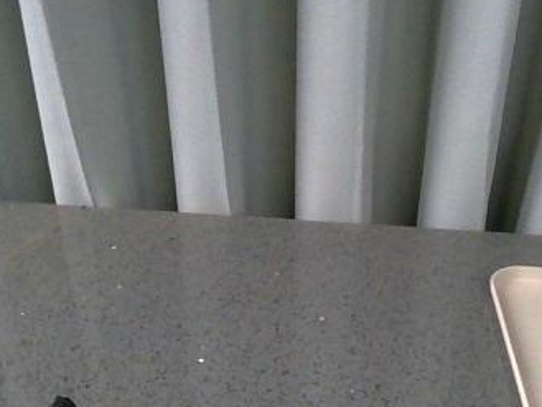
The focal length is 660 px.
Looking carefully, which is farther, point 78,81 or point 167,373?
point 78,81

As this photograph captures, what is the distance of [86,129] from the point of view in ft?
2.23

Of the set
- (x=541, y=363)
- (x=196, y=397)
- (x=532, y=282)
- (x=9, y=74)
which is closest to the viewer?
(x=196, y=397)

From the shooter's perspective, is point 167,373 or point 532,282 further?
point 532,282

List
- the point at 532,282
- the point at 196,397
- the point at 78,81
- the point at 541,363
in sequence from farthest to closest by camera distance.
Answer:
the point at 78,81, the point at 532,282, the point at 541,363, the point at 196,397

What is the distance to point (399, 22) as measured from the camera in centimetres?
62.8

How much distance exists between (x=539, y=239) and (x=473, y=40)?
21.5cm

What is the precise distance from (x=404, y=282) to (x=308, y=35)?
242 millimetres

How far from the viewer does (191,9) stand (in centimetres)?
60.9

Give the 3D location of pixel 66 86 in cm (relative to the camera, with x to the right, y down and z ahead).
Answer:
(-19.5, -11.0, 64.8)

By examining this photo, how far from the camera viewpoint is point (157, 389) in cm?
45.4

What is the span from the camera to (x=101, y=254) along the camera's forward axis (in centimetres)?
64.0

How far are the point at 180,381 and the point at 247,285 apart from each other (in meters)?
0.14

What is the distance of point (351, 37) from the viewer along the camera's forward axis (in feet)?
1.99

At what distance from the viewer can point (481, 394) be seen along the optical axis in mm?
447

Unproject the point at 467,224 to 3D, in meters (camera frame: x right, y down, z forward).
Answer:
(0.206, 0.023, 0.689)

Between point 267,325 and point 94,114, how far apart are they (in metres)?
0.30

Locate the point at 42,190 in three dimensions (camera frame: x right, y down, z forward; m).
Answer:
(-0.261, -0.014, 0.763)

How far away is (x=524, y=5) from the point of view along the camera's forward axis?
1.963ft

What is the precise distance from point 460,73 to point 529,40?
73 millimetres

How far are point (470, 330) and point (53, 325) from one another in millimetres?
337

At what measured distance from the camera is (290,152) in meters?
0.71

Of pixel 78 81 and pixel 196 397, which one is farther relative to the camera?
pixel 78 81
